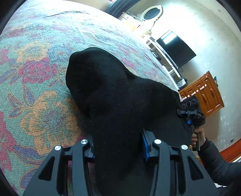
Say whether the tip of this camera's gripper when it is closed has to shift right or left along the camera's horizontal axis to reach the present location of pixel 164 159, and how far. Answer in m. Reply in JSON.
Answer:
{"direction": "right", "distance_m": 0.033}

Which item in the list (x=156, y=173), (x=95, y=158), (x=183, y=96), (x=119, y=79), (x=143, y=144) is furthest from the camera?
(x=183, y=96)

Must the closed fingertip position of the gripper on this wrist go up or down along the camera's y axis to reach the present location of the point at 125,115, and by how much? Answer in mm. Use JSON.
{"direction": "up", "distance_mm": 19}

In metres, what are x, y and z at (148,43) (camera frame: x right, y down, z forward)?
(0.632, -1.296, 1.725)

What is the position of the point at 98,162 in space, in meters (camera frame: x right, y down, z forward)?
(-0.020, 0.055, 0.067)

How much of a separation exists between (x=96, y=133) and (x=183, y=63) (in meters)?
1.930

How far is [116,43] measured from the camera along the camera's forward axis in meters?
0.355

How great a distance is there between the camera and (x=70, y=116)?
108mm

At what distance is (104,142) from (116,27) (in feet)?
2.693

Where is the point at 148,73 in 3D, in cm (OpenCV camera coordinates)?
(12.3, -12.0, 38.5)

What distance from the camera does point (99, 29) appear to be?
333 millimetres

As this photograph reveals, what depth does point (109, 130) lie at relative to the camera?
0.085 m

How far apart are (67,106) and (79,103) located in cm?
1.9

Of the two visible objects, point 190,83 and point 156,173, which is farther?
point 190,83

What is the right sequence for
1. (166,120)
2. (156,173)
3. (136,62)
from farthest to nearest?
1. (136,62)
2. (166,120)
3. (156,173)

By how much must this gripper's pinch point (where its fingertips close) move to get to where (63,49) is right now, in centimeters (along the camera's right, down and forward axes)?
(-12.2, -14.4, 1.6)

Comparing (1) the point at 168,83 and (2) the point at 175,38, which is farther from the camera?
(2) the point at 175,38

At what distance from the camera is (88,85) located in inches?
4.14

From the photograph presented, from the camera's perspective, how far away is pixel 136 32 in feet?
5.818

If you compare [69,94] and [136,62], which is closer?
[69,94]

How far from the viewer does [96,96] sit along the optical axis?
0.100m

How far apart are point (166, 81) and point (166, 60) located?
1250mm

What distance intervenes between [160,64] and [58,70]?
0.895m

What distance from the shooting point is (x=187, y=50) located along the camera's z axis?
1.250m

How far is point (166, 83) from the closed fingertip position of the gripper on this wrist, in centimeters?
52.0

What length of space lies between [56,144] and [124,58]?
1.027 ft

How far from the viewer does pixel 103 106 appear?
0.312 feet
